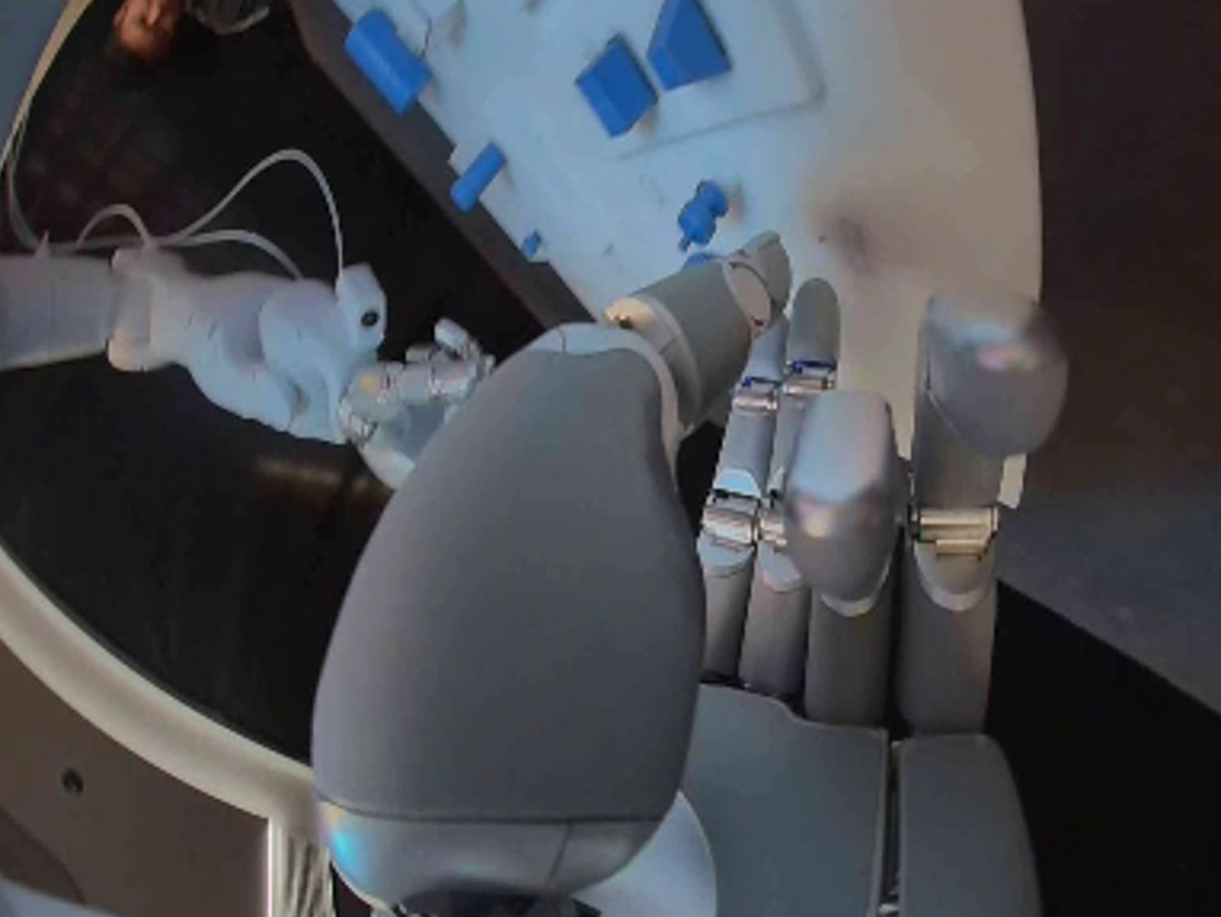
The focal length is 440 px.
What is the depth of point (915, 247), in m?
0.118
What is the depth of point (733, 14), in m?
0.092
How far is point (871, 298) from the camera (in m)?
0.151
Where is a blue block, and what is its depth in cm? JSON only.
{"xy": [615, 84], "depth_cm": 12.6}
